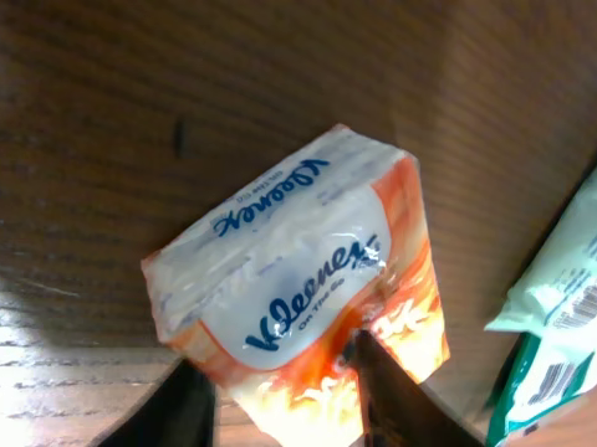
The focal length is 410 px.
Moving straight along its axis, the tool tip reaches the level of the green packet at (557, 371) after 8.9 cm.
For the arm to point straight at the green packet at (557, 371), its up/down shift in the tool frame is 8.9 cm down.
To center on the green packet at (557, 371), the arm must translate right.
